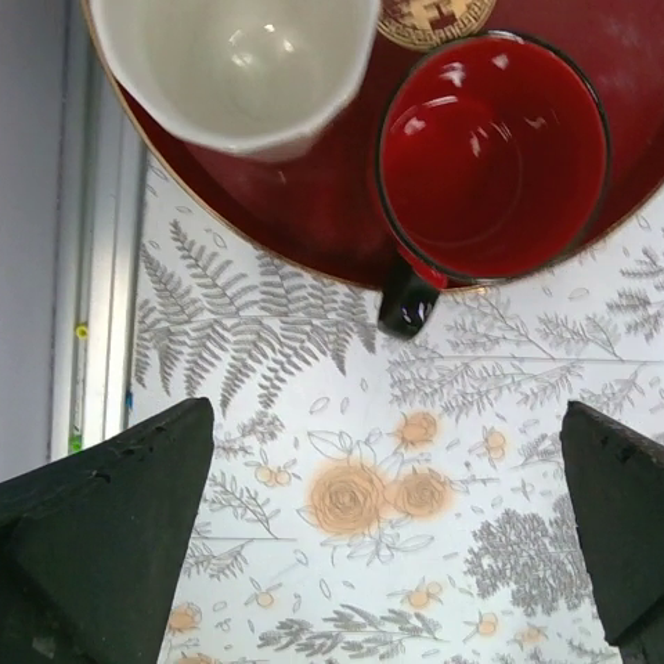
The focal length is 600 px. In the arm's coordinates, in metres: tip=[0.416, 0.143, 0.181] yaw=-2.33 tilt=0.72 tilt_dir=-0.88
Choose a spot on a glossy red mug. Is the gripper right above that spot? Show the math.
Glossy red mug: at (491, 152)
Where the gripper would land: (352, 324)
Error right in the image ≈ 0.069 m
Error up in the image ≈ 0.087 m
Image right, in the arm's axes = (cos(yaw), sin(yaw)) = (cos(-2.33), sin(-2.33)) = (-0.688, -0.725)
Image up, in the arm's axes = (-sin(yaw), cos(yaw)) = (0.725, -0.688)
Move = error right × image right + error up × image up = 0.069 × (-0.688, -0.725) + 0.087 × (0.725, -0.688) = (0.016, -0.110) m
Goal = tip + move = (0.416, 0.143) + (0.016, -0.110) = (0.432, 0.033) m
Length of the move = √(0.016² + (-0.110)²) = 0.111 m
Lined up (within 0.02 m)? 0.111 ≥ 0.02, so no
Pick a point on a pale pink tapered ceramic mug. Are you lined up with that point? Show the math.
Pale pink tapered ceramic mug: at (231, 62)
Where the gripper would land: (352, 324)
Error right in the image ≈ -0.055 m
Error up in the image ≈ 0.125 m
Image right, in the arm's axes = (cos(yaw), sin(yaw)) = (cos(-2.33), sin(-2.33)) = (-0.688, -0.725)
Image up, in the arm's axes = (-sin(yaw), cos(yaw)) = (0.725, -0.688)
Move = error right × image right + error up × image up = -0.055 × (-0.688, -0.725) + 0.125 × (0.725, -0.688) = (0.128, -0.046) m
Goal = tip + move = (0.416, 0.143) + (0.128, -0.046) = (0.544, 0.097) m
Length of the move = √(0.128² + (-0.046)²) = 0.136 m
Lined up (within 0.02 m)? 0.136 ≥ 0.02, so no
